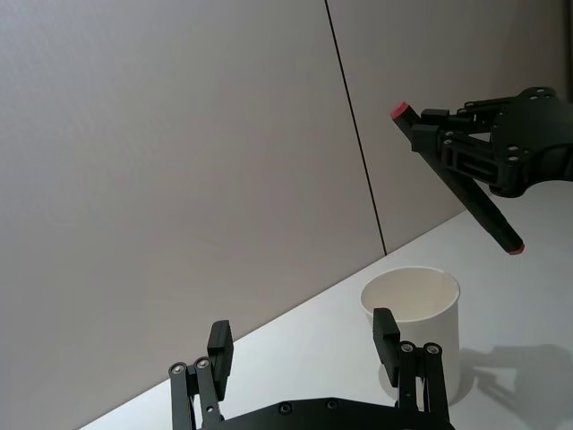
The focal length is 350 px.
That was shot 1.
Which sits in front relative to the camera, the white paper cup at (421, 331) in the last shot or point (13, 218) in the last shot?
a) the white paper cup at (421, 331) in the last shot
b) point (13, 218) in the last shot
a
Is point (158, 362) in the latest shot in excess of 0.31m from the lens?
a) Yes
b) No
a
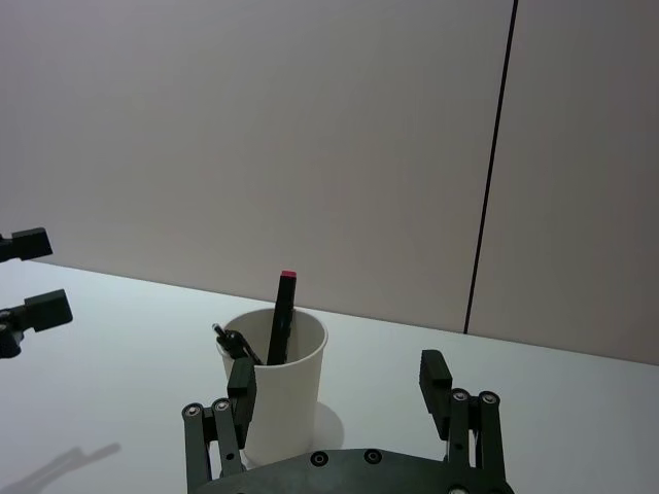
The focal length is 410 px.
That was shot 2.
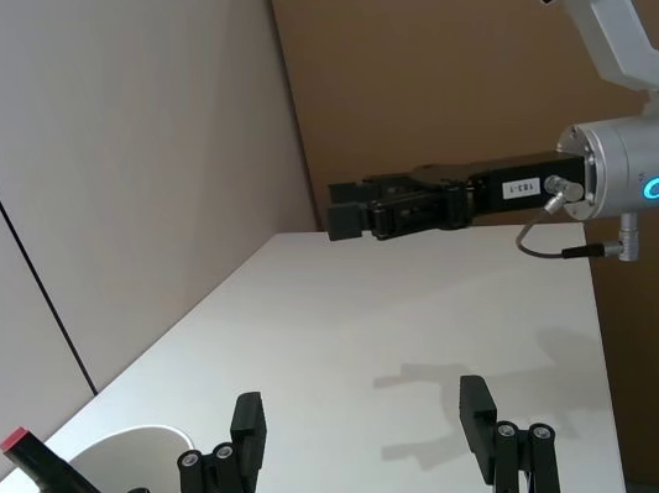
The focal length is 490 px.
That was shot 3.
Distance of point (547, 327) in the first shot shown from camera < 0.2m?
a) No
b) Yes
a
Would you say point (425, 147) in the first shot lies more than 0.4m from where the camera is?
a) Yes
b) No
b
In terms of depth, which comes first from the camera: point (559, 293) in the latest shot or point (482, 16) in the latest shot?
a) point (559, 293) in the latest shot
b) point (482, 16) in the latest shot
a
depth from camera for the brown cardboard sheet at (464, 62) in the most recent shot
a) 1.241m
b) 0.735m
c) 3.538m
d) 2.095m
b
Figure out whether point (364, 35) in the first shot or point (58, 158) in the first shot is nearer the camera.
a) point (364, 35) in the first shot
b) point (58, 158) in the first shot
b
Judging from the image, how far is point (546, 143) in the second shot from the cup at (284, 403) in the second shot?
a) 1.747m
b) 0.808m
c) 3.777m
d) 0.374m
d
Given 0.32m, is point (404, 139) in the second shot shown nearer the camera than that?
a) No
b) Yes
a
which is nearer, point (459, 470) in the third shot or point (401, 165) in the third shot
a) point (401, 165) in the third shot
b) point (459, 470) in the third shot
b
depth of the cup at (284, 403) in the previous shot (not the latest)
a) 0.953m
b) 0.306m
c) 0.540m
b
